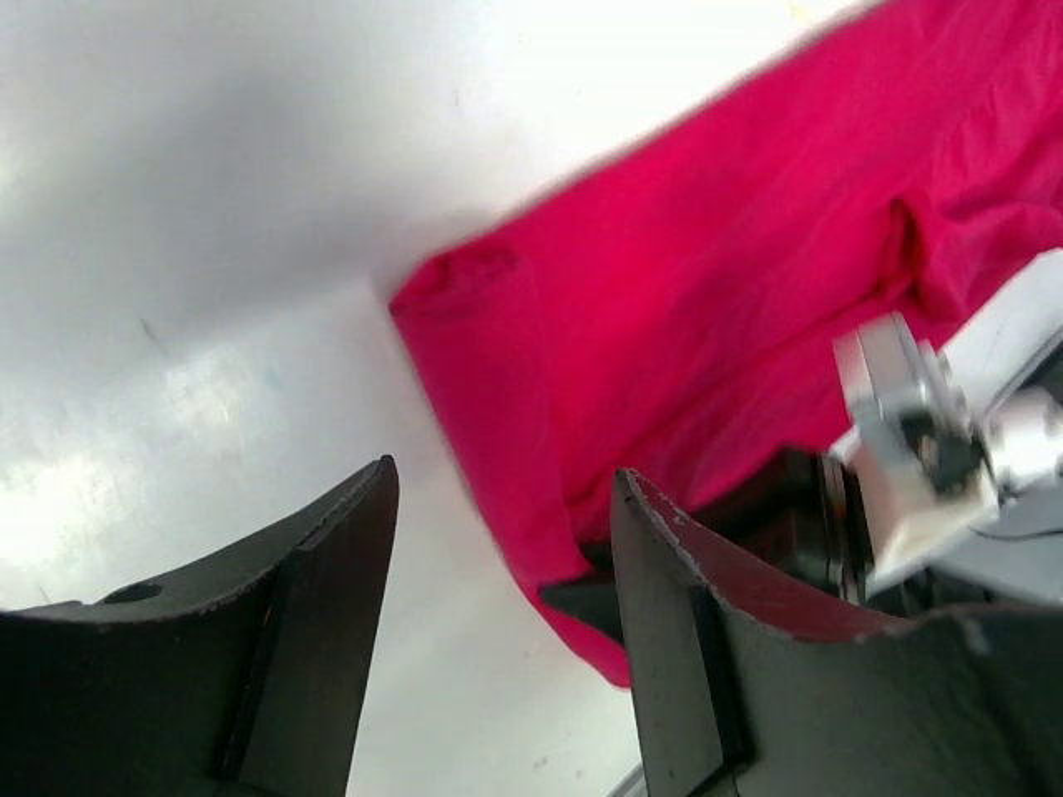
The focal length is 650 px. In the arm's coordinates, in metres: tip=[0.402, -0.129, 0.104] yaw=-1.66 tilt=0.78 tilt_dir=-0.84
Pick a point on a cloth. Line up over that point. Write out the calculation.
Cloth: pixel (648, 322)
Where the gripper would land: (362, 378)
Gap right in the image ≈ 0.128 m
Gap up in the image ≈ 0.006 m
Image right, in the arm's axes = (cos(yaw), sin(yaw)) = (cos(-1.66), sin(-1.66)) = (-0.089, -0.996)
Image up, in the arm's axes = (-sin(yaw), cos(yaw)) = (0.996, -0.089)
Move = gap right × image right + gap up × image up = 0.128 × (-0.089, -0.996) + 0.006 × (0.996, -0.089) = (-0.005, -0.128) m
Target = tip + move = (0.402, -0.129) + (-0.005, -0.128) = (0.397, -0.257) m
Distance to move = √((-0.005)² + (-0.128)²) = 0.128 m
Already lined up (within 0.02 m)? 0.128 ≥ 0.02, so no
